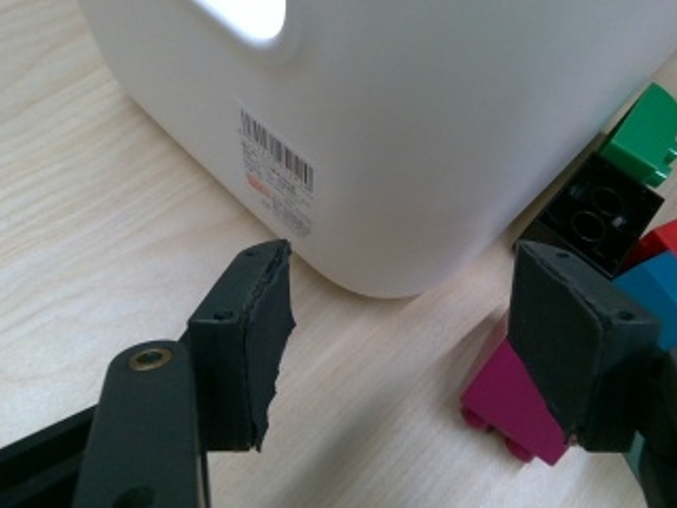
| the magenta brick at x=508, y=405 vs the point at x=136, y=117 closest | the magenta brick at x=508, y=405 |
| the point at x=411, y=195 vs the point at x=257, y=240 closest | the point at x=411, y=195 |
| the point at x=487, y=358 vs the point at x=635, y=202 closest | the point at x=487, y=358 |
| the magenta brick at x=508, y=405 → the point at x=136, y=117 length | 175 millimetres |
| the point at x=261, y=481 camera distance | 130 millimetres |
